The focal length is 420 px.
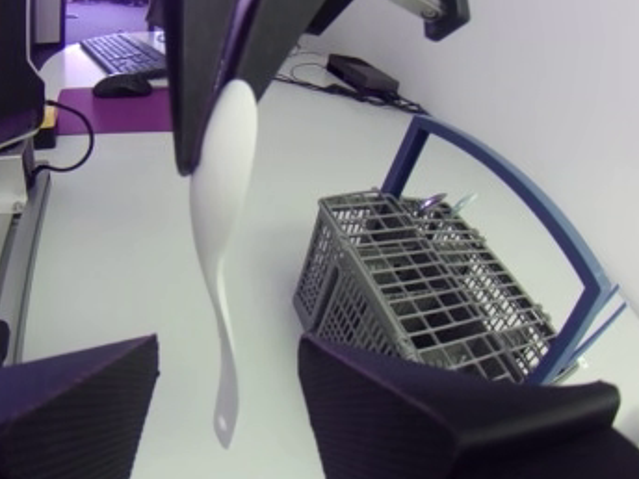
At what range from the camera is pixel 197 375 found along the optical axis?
1.067 feet

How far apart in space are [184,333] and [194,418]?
0.287ft

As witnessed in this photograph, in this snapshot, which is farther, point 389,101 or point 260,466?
point 389,101

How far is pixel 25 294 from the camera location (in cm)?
31.3

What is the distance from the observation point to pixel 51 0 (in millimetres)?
3099

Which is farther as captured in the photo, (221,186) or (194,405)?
(194,405)

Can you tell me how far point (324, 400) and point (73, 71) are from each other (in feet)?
3.50

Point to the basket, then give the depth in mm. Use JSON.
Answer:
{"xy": [428, 284], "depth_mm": 299}

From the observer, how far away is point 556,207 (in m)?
0.23

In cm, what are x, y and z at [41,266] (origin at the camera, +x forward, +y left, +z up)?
(36.2, 27.9, -2.9)

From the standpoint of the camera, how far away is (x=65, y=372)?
0.07m

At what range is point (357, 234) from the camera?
0.33m

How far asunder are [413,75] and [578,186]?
600mm

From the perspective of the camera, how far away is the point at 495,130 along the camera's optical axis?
35.54 inches

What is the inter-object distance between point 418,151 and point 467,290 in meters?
0.12

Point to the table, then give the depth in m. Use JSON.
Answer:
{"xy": [121, 275], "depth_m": 0.386}

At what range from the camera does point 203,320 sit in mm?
373

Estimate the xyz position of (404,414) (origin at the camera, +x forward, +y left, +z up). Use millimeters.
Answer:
(57, -13, -25)

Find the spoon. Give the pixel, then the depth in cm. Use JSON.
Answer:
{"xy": [221, 218], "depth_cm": 8.7}

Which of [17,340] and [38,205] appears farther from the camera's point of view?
[38,205]
